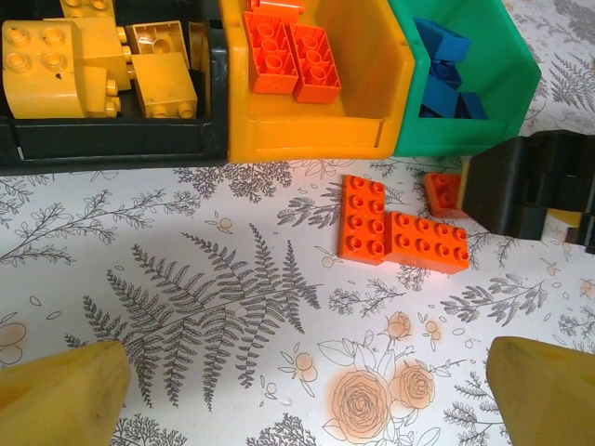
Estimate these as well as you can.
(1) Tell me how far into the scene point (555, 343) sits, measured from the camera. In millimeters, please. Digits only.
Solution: 283
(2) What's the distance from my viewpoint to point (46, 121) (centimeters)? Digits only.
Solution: 18.0
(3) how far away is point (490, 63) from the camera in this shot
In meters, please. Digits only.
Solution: 0.308
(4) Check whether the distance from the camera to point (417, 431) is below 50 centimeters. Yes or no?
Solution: yes
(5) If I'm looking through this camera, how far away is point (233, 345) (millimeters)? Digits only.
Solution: 211
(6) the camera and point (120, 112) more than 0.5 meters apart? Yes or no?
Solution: no
